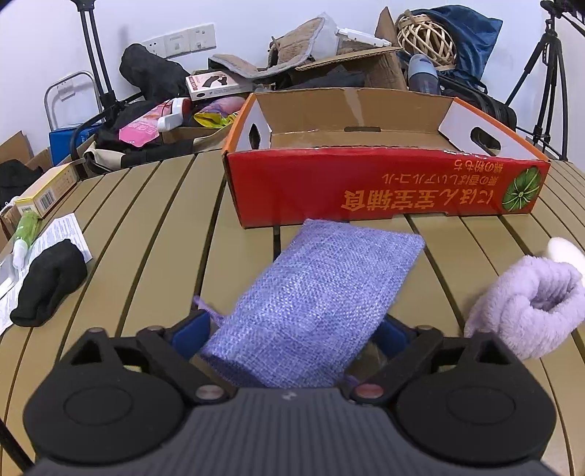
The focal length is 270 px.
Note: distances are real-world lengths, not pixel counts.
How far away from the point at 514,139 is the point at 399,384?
0.339 metres

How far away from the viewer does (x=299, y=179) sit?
20.1cm

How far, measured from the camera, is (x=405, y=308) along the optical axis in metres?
0.166

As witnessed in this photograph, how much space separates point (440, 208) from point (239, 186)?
0.580ft

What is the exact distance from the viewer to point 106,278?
20.3cm

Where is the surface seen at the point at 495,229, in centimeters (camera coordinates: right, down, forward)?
(20.4, -1.6, 21.6)

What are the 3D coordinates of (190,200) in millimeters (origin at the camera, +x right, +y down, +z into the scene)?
(-110, -50, 282)

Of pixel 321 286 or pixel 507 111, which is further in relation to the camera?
pixel 507 111

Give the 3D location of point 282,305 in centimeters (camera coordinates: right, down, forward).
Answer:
(-0.4, 2.7, 12.3)

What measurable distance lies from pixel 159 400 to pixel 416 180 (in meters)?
0.219

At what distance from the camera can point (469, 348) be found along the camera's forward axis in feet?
0.233

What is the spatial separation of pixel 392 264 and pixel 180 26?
96.2cm

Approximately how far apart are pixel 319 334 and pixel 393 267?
0.066 meters

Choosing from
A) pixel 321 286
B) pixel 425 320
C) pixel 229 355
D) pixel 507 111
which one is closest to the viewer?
pixel 229 355

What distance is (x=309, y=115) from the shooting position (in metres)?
0.377

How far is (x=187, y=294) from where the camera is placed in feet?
0.617

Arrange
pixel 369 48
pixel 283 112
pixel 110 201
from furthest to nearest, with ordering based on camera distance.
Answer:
pixel 369 48, pixel 283 112, pixel 110 201

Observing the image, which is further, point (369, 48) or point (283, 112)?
point (369, 48)

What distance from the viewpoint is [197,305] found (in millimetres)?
181

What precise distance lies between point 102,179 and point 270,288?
407mm

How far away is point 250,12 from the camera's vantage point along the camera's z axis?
62.4 cm

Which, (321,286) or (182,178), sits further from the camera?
(182,178)

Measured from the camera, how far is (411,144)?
0.355m
